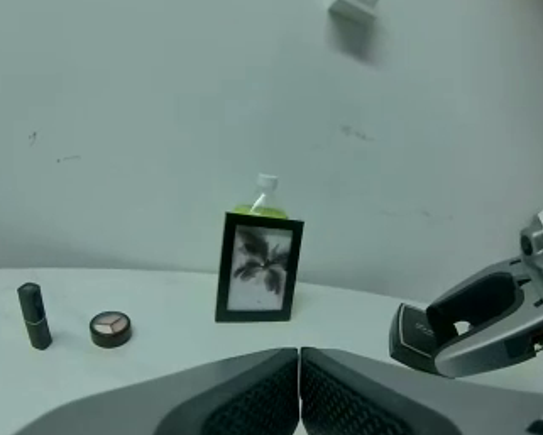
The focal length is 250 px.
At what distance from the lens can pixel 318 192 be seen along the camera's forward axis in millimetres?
508

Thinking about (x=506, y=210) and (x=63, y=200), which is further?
(x=506, y=210)

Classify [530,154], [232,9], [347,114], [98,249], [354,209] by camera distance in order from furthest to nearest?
1. [530,154]
2. [354,209]
3. [347,114]
4. [98,249]
5. [232,9]

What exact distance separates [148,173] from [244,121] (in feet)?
0.627

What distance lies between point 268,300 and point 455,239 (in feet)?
2.041

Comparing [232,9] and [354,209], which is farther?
[354,209]

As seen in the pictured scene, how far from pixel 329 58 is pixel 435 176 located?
0.394 meters

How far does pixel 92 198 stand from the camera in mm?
412

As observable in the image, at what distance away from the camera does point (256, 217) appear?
0.353 meters

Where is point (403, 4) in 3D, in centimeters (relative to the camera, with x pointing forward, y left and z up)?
(44.1, -28.8, 49.5)

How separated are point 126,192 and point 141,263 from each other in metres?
0.134

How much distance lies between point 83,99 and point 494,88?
3.343 ft

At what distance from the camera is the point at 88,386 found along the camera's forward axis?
0.203 metres

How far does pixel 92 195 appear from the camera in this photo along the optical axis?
411 millimetres

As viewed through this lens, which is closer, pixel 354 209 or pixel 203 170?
pixel 203 170

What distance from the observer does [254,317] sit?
14.45 inches

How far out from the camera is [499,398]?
4.5 cm

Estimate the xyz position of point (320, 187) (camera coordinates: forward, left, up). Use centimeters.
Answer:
(50.6, -9.8, 6.2)

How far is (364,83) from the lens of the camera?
47.3cm

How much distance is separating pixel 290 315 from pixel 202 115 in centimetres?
36.3

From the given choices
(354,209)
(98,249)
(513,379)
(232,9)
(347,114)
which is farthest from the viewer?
(354,209)

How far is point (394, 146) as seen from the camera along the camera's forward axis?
524 millimetres

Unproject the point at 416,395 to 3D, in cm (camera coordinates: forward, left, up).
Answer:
(5.5, -3.9, -4.9)
